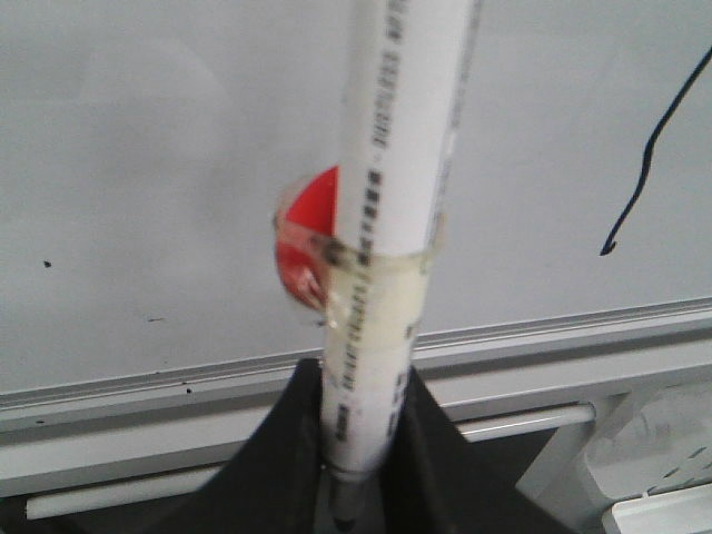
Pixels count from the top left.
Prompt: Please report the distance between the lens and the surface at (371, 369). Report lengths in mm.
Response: 84

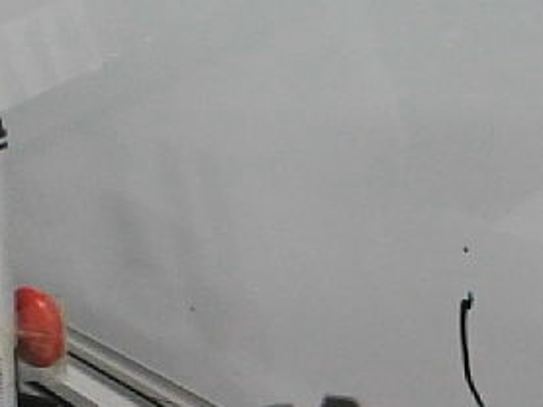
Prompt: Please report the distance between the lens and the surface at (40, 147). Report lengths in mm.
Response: 482

